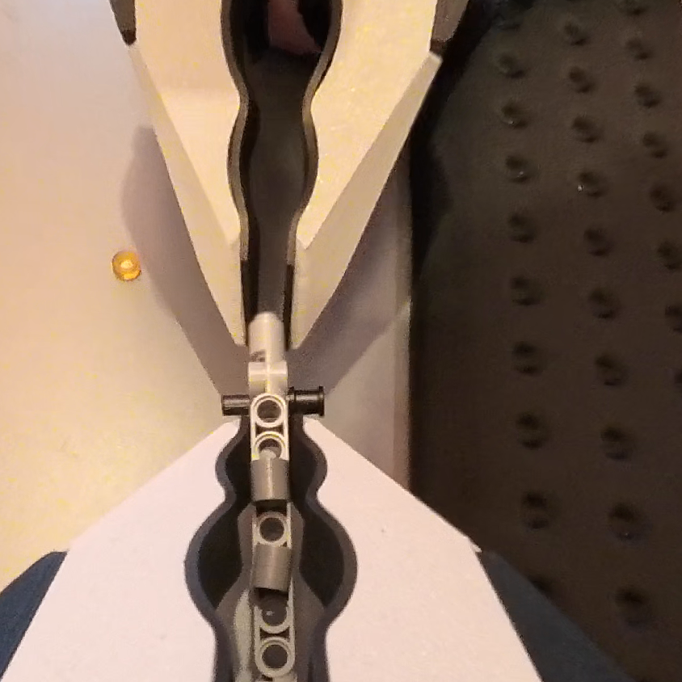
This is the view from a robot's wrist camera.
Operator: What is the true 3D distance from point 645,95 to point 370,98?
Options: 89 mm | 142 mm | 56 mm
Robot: 142 mm
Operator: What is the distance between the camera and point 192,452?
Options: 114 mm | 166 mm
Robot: 114 mm
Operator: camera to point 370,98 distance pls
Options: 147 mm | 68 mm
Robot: 147 mm
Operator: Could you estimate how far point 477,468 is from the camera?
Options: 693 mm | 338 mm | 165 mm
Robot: 165 mm
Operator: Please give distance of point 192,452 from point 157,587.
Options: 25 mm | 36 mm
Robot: 36 mm
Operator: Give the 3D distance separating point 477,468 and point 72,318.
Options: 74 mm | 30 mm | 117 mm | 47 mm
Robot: 117 mm
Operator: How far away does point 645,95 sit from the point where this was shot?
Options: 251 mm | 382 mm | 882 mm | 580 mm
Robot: 251 mm
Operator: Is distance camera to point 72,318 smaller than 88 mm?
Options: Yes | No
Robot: No
